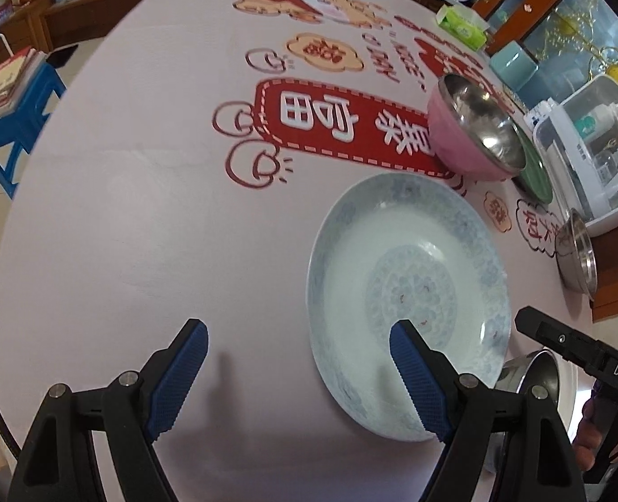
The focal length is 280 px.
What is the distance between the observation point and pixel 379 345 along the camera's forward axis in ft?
0.525

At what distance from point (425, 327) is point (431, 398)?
4.37 inches

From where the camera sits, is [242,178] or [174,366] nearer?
[174,366]

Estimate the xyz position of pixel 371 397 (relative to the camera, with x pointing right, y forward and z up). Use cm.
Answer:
(3.8, 14.5, -8.7)

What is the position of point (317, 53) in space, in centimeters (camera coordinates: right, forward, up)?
(1.2, 24.7, 21.8)

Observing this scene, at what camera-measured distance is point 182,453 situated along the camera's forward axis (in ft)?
0.364

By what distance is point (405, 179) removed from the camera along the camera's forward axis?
17.9 cm

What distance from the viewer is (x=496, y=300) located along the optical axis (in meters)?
0.186

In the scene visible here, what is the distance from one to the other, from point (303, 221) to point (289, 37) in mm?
237

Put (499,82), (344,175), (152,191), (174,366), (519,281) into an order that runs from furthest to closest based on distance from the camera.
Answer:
(499,82), (519,281), (344,175), (152,191), (174,366)

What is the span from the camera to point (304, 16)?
0.908 ft

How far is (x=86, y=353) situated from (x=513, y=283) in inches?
14.51

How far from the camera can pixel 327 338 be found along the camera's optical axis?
14.5 cm

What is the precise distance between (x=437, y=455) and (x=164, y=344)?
212mm

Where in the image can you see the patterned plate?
[409, 261]

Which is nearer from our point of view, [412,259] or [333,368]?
[333,368]

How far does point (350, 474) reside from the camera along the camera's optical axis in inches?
5.26

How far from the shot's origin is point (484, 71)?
456 millimetres
